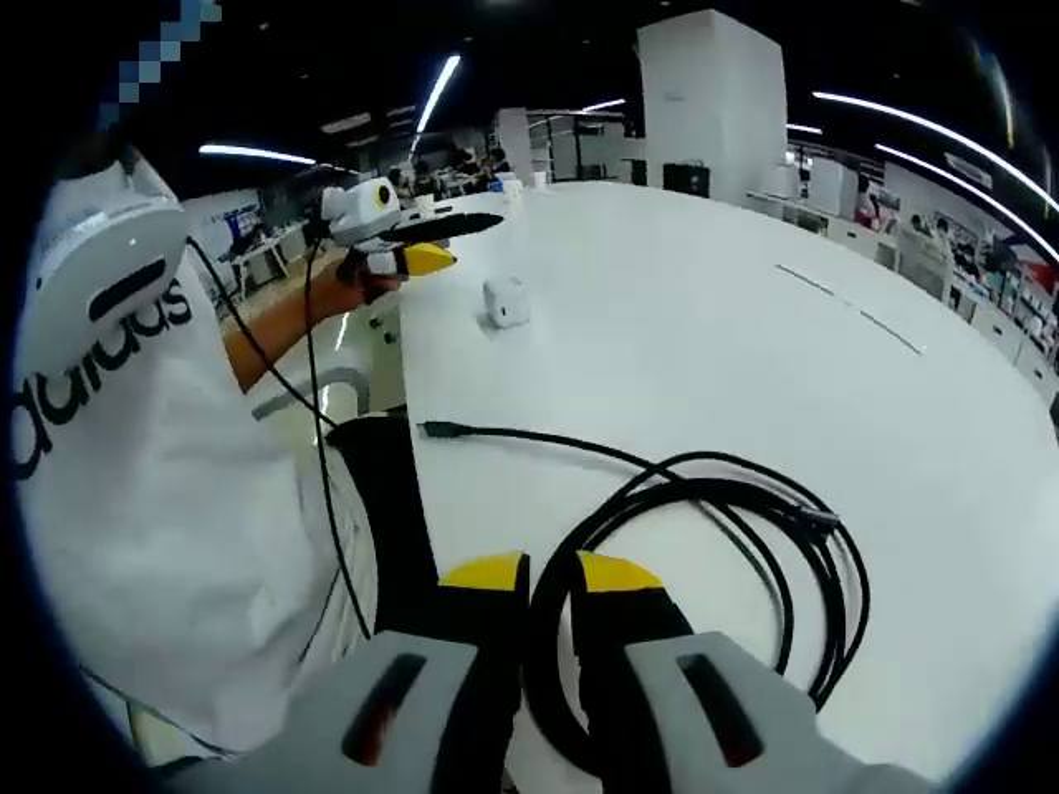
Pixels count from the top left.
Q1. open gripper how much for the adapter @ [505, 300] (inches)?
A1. Roughly 1.5 in.

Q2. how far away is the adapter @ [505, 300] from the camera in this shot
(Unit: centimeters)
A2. Close to 30.7 cm.

